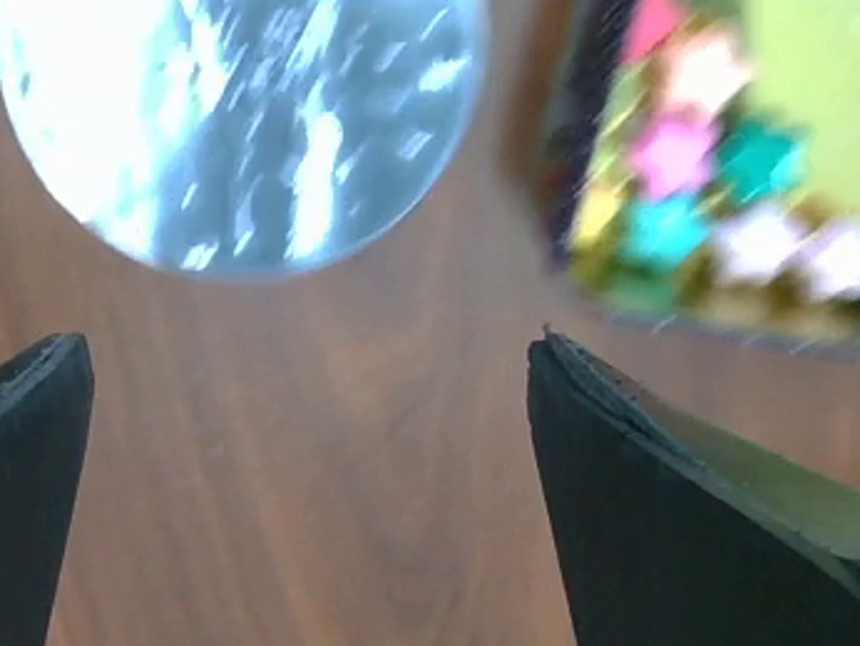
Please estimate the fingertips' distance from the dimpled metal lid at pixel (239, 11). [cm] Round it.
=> Approximately 6cm
